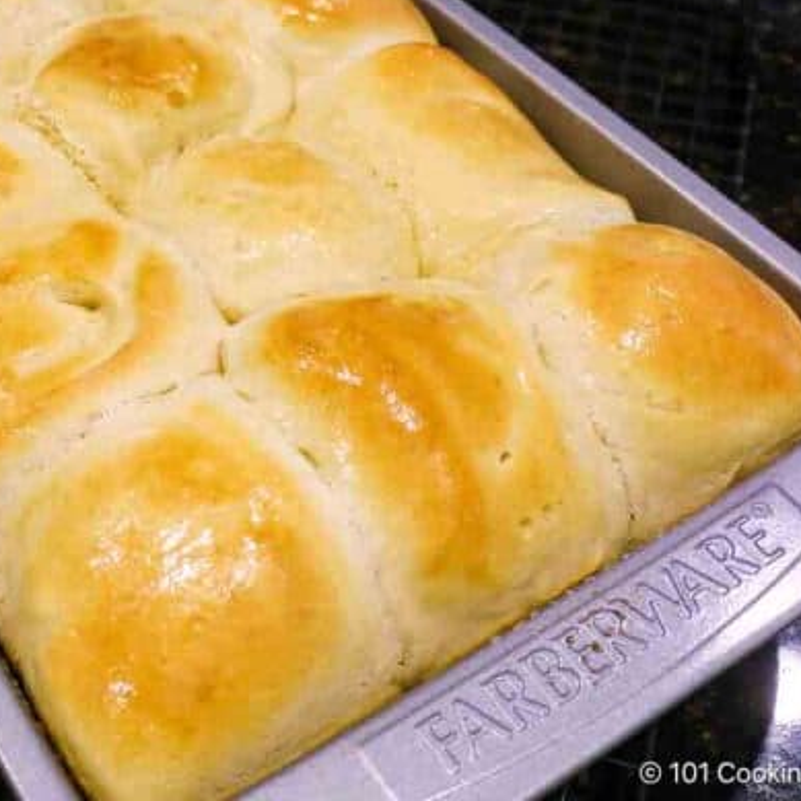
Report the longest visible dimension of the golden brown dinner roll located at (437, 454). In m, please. Roughly 0.080 m.
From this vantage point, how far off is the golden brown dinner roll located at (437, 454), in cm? Roughly 37.9 cm.
